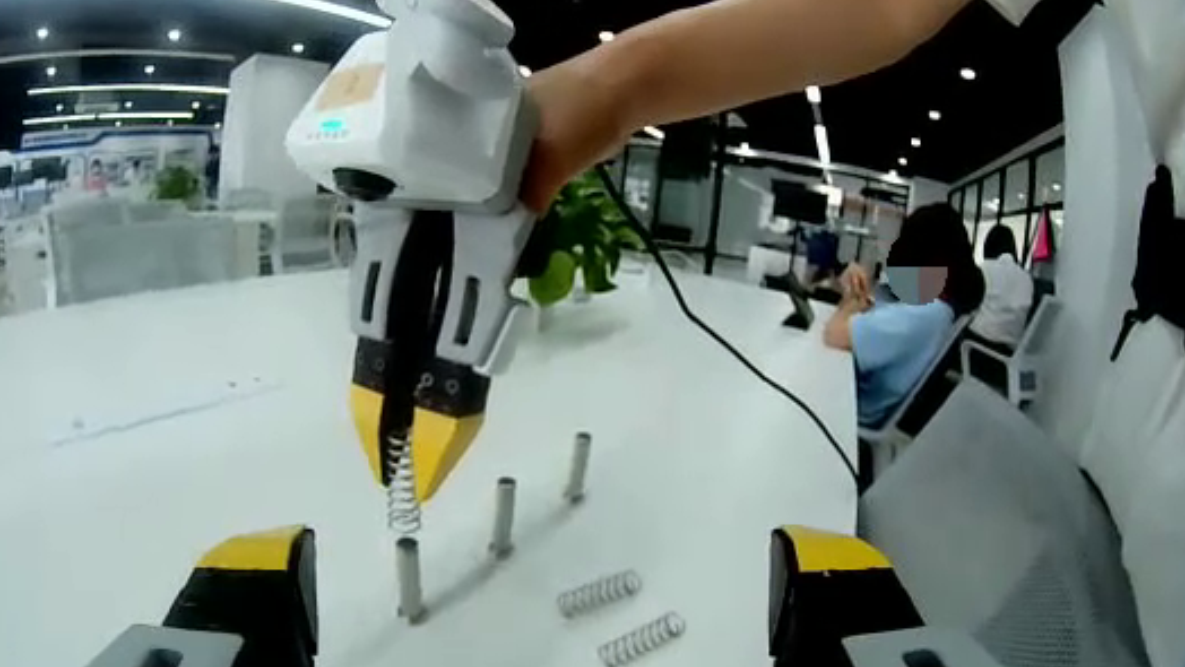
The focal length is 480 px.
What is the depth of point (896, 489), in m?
0.325
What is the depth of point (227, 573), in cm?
7.1
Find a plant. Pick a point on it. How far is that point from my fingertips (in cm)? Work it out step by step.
Where the fingertips would meet: at (546, 553), depth ≈ 11.6 cm
Plant: at (586, 224), depth ≈ 73.4 cm
Ahead = object depth - fingertip depth = 73.4 - 11.6 = 61.8 cm
Right of the fingertips ≈ 8.0 cm
Down from the fingertips ≈ -22.2 cm
Distance = √(ahead² + right² + down²) = √(61.8² + 8.0² + (-22.2)²) = 66.2 cm
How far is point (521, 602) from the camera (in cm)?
25.5
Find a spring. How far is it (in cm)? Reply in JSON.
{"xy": [665, 627], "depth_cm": 23.7}
